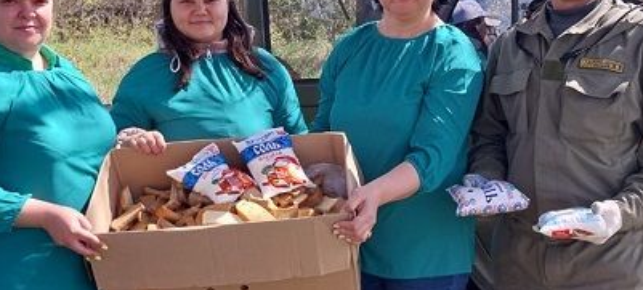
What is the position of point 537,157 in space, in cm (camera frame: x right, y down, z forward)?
(62, 4, 278)

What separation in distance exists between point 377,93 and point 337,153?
8.0 inches

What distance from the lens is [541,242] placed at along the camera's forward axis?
2840 millimetres

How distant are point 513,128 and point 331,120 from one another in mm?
538

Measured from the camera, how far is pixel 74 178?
2.52m

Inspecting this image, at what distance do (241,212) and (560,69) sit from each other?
3.22 ft

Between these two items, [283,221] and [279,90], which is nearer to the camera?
[283,221]

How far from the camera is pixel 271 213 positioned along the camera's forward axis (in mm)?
2602

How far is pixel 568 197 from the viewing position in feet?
8.99

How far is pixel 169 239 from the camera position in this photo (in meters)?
2.44

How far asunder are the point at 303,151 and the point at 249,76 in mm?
295

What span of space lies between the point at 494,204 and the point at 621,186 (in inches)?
15.0

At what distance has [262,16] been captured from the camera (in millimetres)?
4708

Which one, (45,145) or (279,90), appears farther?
(279,90)

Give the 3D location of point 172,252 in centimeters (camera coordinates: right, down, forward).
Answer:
(-38, 27, 246)

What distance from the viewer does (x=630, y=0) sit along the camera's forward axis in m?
3.62

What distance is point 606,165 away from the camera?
107 inches

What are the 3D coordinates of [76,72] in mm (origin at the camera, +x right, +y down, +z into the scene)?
(-665, -196, 2635)

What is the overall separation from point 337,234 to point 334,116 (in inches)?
19.5

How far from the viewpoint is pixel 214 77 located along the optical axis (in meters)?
2.83
